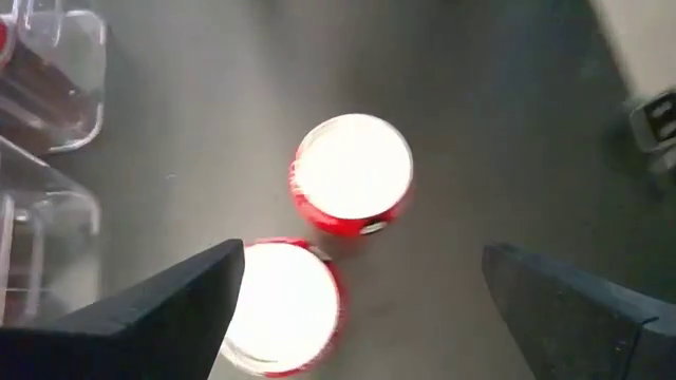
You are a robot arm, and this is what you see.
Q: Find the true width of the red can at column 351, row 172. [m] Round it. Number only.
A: 0.06
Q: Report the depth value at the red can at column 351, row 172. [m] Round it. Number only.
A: 0.17
